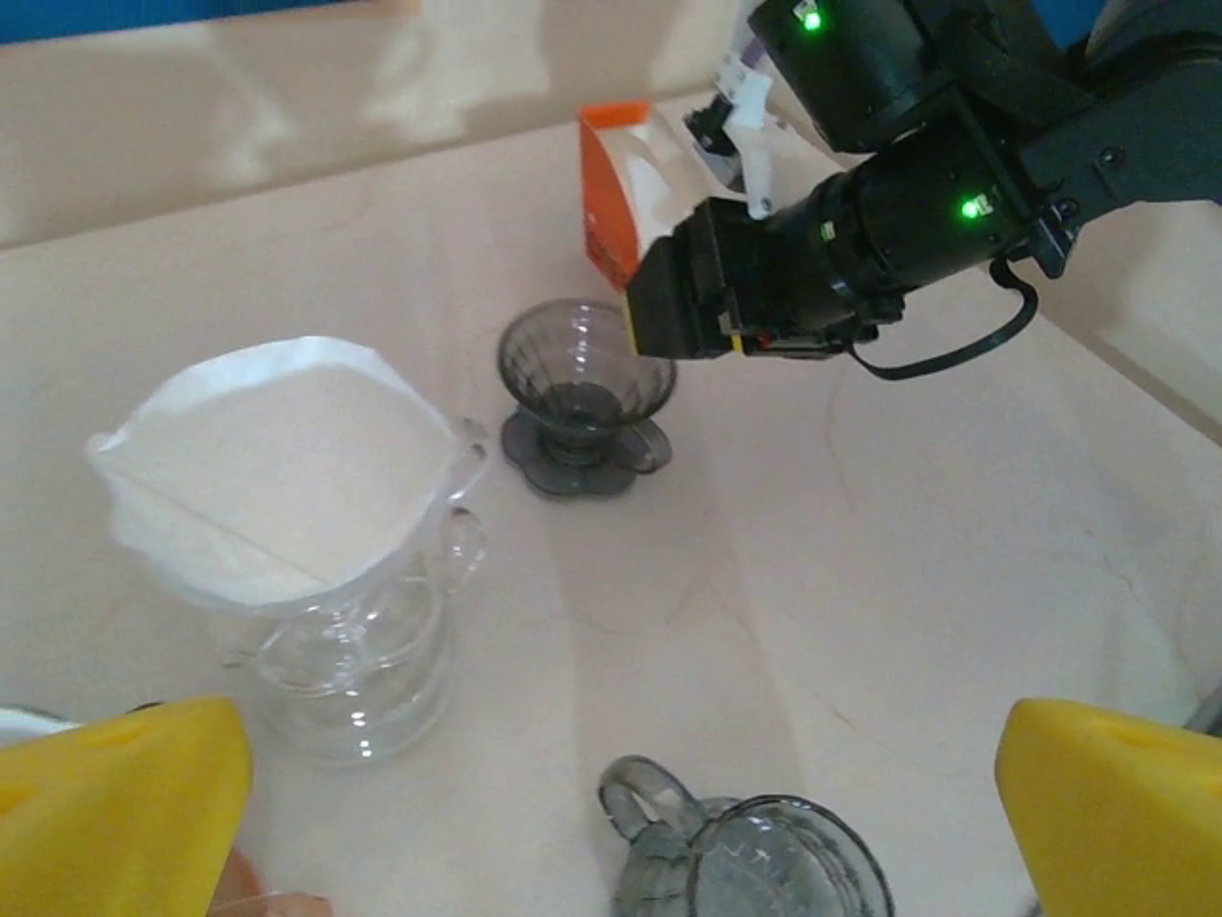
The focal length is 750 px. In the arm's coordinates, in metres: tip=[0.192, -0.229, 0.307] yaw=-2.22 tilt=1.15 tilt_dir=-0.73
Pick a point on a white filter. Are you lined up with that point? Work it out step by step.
White filter: at (266, 459)
Where the gripper would land if it went straight down: below the image
Offset right in the image ≈ -0.103 m
Offset up in the image ≈ 0.130 m
Image right, in the arm's axes = (cos(yaw), sin(yaw)) = (cos(-2.22), sin(-2.22)) = (-0.605, -0.797)
Image up, in the arm's axes = (-sin(yaw), cos(yaw)) = (0.797, -0.605)
Move = offset right · image right + offset up · image up = -0.103 · (-0.605, -0.797) + 0.130 · (0.797, -0.605) = (0.166, 0.003) m
Goal = tip + move = (0.192, -0.229) + (0.166, 0.003) = (0.358, -0.226) m
Distance to move = √(0.166² + 0.003²) = 0.166 m
Lined up (within 0.02 m)? 0.166 ≥ 0.02, so no
